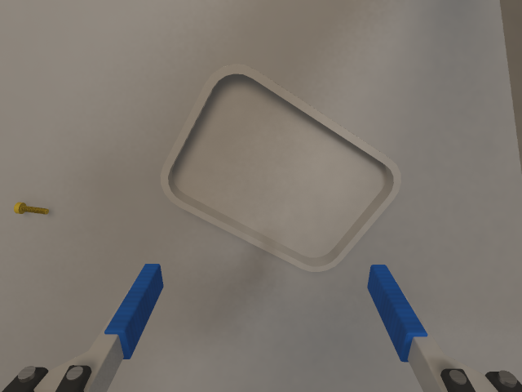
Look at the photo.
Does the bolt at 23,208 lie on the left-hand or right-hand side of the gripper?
left
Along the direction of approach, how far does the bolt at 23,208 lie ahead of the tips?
around 14.6 cm
